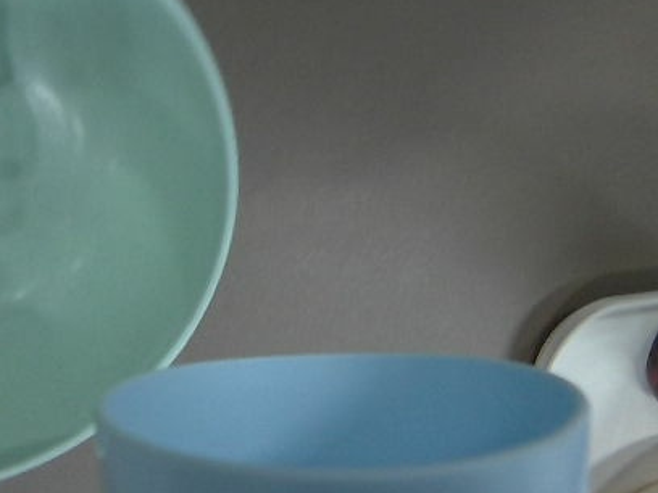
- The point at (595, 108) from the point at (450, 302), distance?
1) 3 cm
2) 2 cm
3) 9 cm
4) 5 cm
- 3) 9 cm
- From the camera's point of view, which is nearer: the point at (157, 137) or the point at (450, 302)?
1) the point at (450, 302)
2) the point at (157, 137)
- 2) the point at (157, 137)
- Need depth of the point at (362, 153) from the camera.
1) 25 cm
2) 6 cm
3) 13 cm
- 1) 25 cm
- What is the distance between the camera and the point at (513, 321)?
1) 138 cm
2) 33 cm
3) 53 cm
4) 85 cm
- 2) 33 cm
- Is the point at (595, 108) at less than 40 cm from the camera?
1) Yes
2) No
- 1) Yes
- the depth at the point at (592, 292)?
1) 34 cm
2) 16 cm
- 1) 34 cm
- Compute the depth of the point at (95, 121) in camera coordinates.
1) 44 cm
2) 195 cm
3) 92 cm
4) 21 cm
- 4) 21 cm
